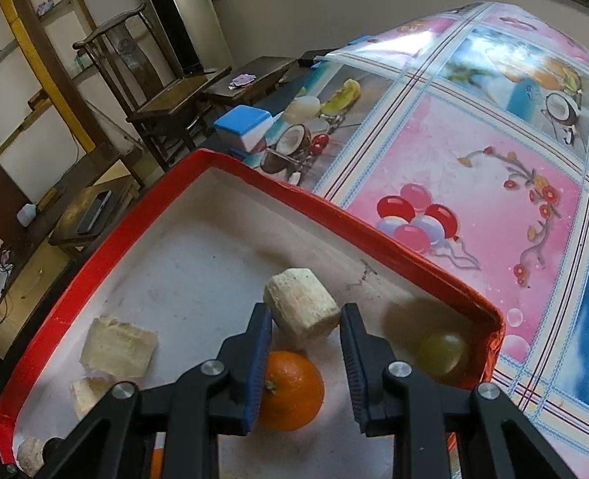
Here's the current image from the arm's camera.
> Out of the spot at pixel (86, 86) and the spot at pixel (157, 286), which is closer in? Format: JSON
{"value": "spot at pixel (157, 286)"}
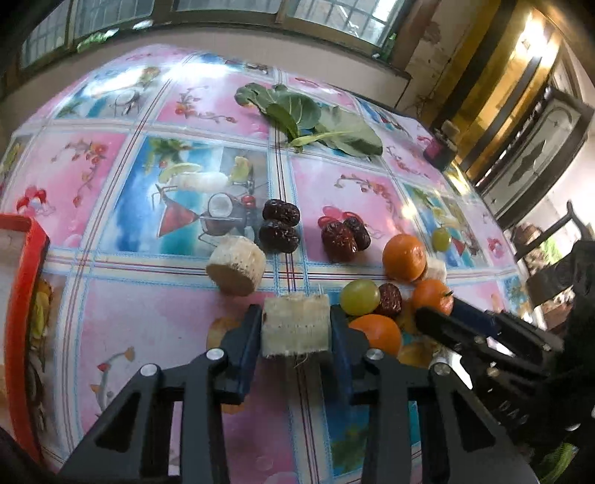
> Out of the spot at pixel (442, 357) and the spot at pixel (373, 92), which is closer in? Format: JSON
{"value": "spot at pixel (442, 357)"}
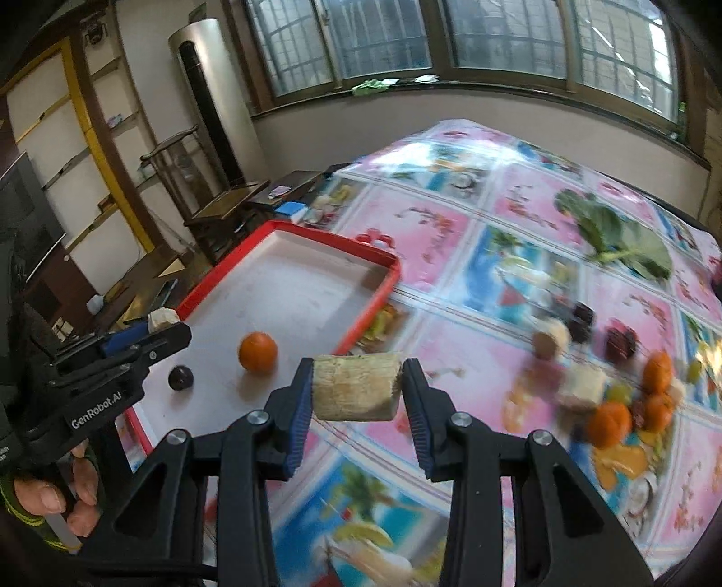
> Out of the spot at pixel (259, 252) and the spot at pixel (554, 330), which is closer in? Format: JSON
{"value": "spot at pixel (554, 330)"}
